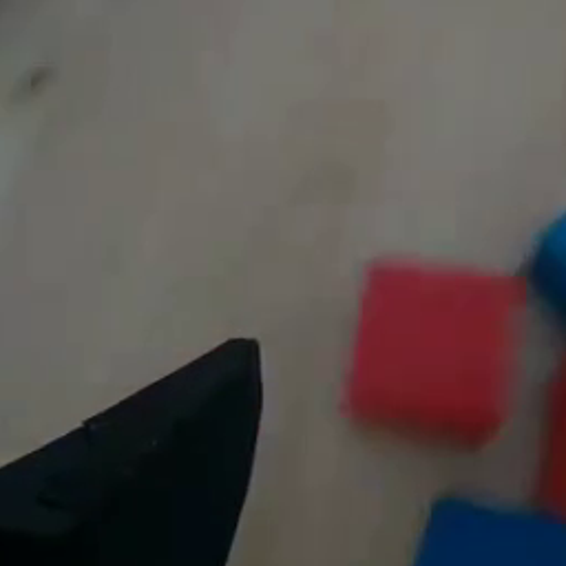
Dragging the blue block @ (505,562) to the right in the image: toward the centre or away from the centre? Away from the centre.
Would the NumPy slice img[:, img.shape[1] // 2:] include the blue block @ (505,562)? Yes.
